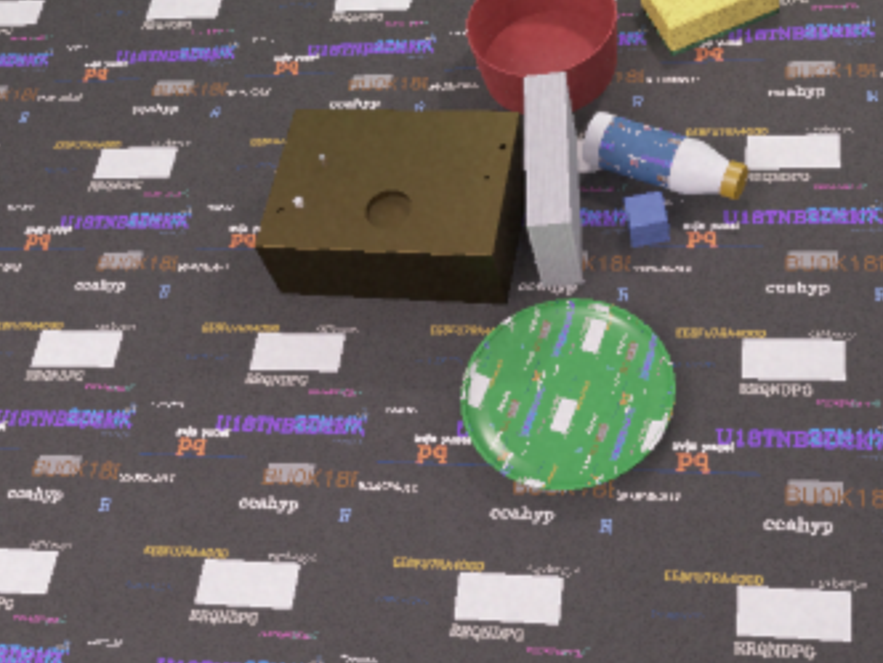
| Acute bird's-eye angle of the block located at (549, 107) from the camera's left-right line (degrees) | 89 deg |
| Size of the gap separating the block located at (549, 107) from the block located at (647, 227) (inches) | 1.6 inches |
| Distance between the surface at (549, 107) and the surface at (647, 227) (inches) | 5.0 inches |
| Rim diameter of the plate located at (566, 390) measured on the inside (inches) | 6.4 inches |
